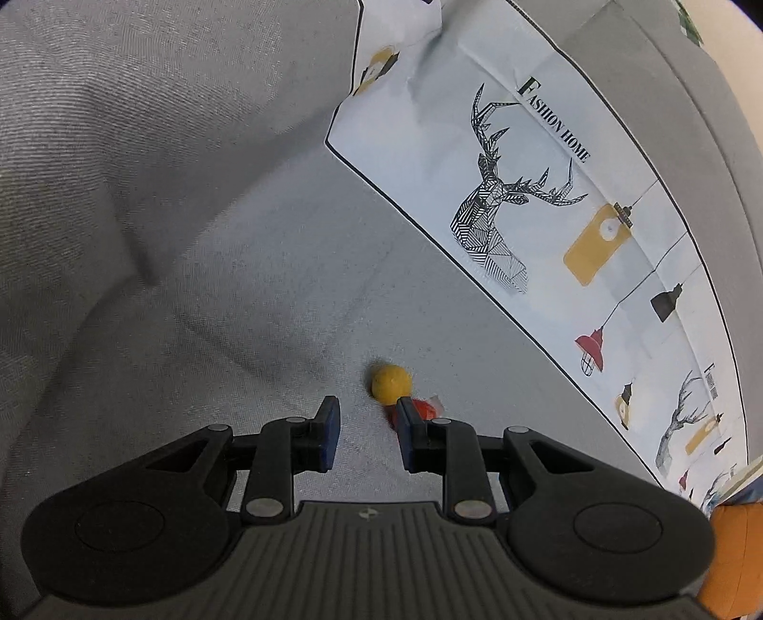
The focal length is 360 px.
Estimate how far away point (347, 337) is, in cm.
25.0
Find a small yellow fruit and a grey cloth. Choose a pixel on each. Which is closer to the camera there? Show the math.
Small yellow fruit: pixel (390, 384), depth ≈ 23.3 cm
Grey cloth: pixel (197, 267), depth ≈ 20.7 cm
Comparison: 20.7 < 23.3
Closer to the camera: grey cloth
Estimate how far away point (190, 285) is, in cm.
20.1
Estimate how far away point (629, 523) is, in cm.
4.6
